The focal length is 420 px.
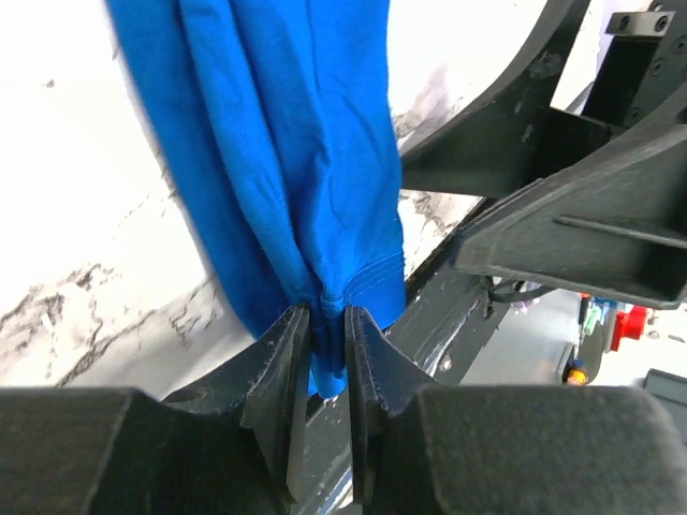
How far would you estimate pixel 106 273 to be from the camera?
0.12 m

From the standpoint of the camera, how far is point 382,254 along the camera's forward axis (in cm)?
17.3

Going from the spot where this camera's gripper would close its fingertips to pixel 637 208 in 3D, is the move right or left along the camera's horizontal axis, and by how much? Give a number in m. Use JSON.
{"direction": "right", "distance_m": 0.105}

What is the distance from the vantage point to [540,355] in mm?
593

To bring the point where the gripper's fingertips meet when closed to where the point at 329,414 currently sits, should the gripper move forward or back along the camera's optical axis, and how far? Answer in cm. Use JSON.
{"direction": "forward", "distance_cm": 7.3}

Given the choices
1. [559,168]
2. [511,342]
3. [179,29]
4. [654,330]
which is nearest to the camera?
[179,29]

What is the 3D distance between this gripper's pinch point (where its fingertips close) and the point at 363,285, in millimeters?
22

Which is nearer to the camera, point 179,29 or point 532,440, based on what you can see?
point 532,440

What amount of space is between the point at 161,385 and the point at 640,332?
1413 millimetres

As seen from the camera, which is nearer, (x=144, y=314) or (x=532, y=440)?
(x=532, y=440)

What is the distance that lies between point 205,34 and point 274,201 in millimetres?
49

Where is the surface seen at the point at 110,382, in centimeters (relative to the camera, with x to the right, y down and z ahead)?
(-7.1, 3.6, 12.6)

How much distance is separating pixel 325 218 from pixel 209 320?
55 mm

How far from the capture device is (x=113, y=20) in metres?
0.11

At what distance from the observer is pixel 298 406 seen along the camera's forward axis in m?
0.13

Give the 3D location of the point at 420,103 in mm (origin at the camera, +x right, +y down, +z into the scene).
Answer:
(40, -86, 227)

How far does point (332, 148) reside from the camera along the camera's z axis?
150 millimetres

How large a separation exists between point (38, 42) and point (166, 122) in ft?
0.11

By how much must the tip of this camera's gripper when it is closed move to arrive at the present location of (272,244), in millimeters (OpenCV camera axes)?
(-17, -25, -13)

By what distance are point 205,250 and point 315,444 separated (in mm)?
128

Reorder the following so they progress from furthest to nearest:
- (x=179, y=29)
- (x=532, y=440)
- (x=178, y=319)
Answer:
(x=178, y=319) → (x=179, y=29) → (x=532, y=440)

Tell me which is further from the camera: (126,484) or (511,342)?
(511,342)

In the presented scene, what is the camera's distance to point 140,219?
0.12 meters

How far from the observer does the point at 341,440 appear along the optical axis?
236 mm

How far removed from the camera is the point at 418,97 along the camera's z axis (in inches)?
8.82

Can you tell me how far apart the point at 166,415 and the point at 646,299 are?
0.16 metres

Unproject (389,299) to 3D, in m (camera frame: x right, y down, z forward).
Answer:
(0.018, 0.016, 0.182)
